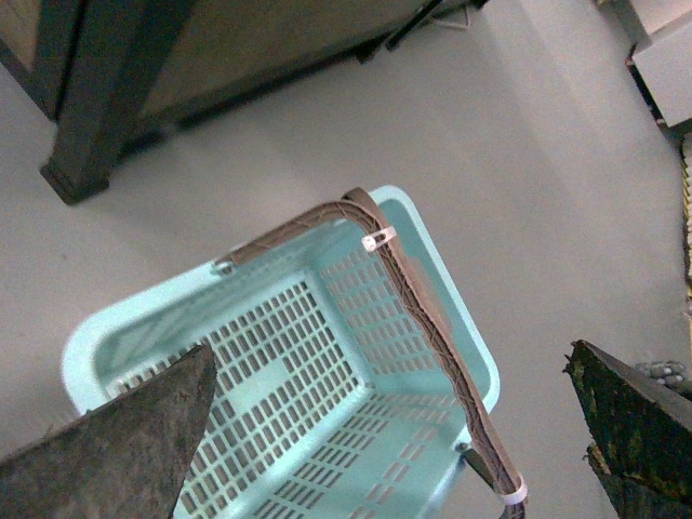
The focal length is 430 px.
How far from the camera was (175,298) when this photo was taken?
0.318 metres

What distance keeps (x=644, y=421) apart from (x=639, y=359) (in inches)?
64.63

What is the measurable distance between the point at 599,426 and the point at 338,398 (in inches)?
21.65

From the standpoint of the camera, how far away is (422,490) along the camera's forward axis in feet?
1.327

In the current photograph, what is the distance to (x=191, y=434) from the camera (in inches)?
3.55

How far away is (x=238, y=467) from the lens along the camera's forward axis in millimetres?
512

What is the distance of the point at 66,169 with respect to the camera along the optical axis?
1.558 feet

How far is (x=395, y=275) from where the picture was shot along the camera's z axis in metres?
0.299

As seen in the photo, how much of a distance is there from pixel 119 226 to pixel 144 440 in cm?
53.2

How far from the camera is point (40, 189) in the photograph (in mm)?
500

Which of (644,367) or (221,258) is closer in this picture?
(221,258)

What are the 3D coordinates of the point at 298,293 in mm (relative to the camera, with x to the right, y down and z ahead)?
(-66, 40, 616)

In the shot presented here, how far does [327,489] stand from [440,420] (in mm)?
148

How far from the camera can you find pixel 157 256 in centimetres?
54.6

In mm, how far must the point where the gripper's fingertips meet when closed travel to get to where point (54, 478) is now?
66

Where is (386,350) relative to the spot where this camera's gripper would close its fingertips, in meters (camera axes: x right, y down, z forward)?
(0.047, 0.095, 0.487)

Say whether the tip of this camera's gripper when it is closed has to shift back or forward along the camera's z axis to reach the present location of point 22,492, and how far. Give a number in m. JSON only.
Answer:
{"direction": "back", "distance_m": 0.046}

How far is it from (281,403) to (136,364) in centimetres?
18.3

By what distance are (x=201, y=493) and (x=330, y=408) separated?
19.3cm

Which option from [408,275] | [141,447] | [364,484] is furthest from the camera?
[364,484]

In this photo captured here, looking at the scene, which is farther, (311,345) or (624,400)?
(311,345)

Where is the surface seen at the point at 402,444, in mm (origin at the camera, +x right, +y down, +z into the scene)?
(64, 202, 484)

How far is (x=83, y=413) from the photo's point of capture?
0.271m

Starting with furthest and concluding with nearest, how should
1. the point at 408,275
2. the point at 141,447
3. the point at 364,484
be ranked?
the point at 364,484, the point at 408,275, the point at 141,447

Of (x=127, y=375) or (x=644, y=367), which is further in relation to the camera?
(x=644, y=367)

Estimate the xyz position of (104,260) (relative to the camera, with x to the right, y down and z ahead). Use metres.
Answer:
(-0.293, -0.006, 0.520)

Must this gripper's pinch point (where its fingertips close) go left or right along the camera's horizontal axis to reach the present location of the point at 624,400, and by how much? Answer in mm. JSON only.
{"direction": "right", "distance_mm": 43}
